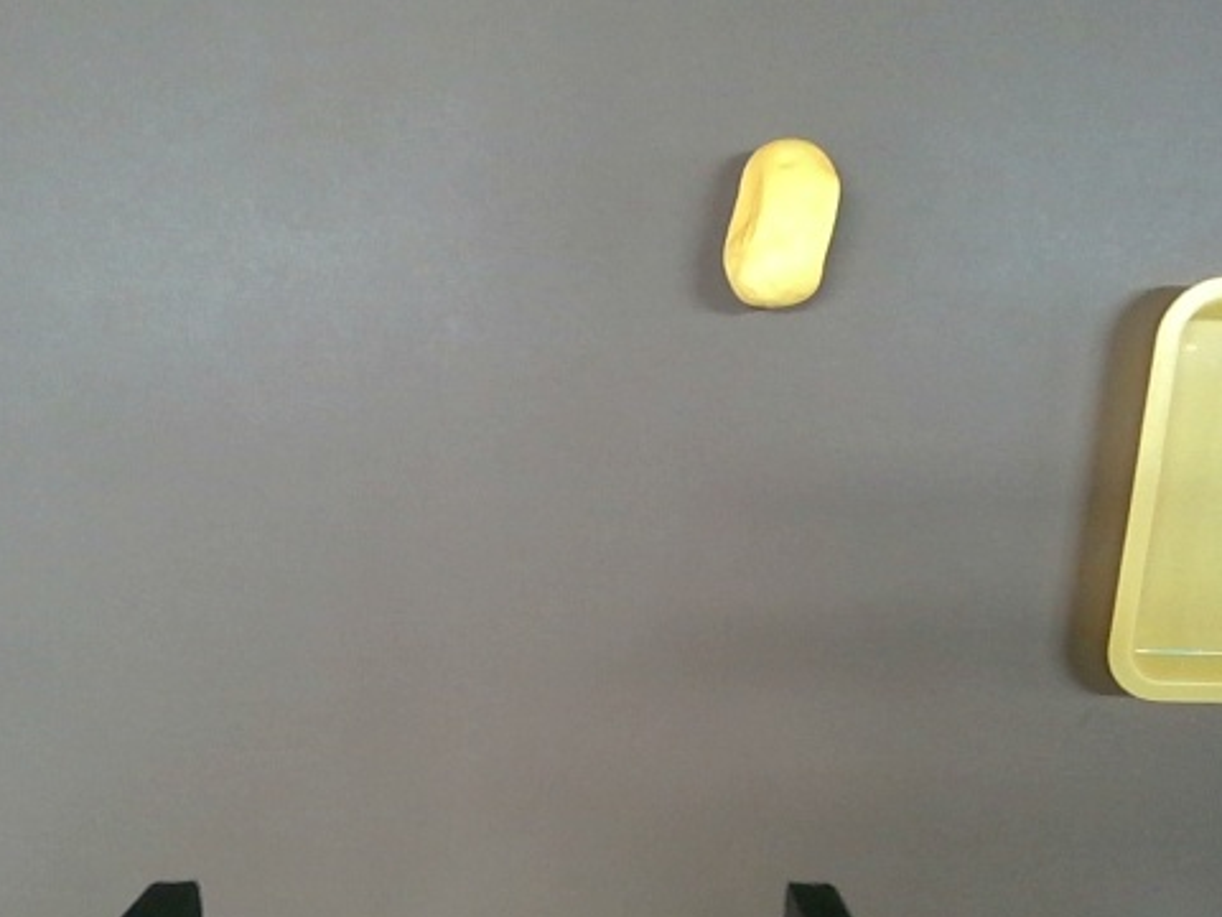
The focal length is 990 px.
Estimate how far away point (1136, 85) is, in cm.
56.3
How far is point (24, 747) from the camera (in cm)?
67.5
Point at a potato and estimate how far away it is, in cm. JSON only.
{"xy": [780, 222], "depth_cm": 54.2}
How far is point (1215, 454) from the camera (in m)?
0.600
